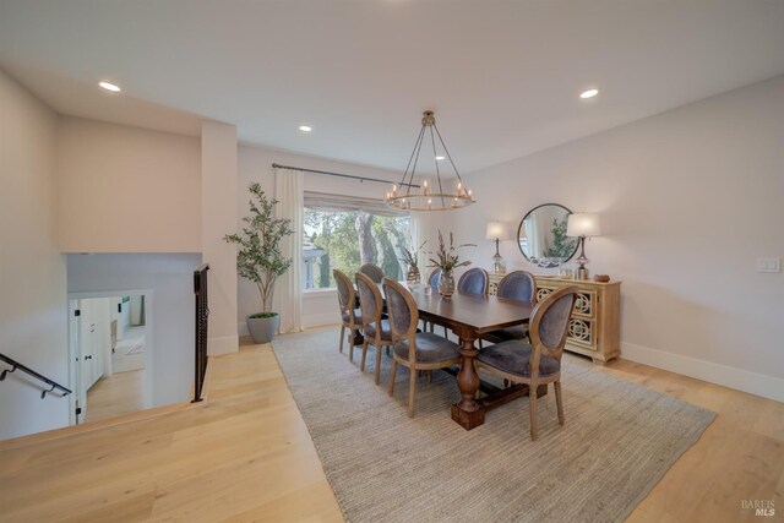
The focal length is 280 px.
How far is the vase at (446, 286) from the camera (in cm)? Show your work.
Edge pixels: (446, 271), (446, 298)
Real size ≈ 27.6 cm
Apparent size = 298 - 271 = 27 px
Distance from the camera = focal length · real size / apparent size = 280 · 27.6 / 27 = 286.2 cm
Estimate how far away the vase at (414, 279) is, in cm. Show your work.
Edge pixels: (414, 265), (412, 290)
Real size ≈ 30.4 cm
Apparent size = √((414 - 412)² + (290 - 265)²) = 25 px
Distance from the camera = focal length · real size / apparent size = 280 · 30.4 / 25 = 340.5 cm
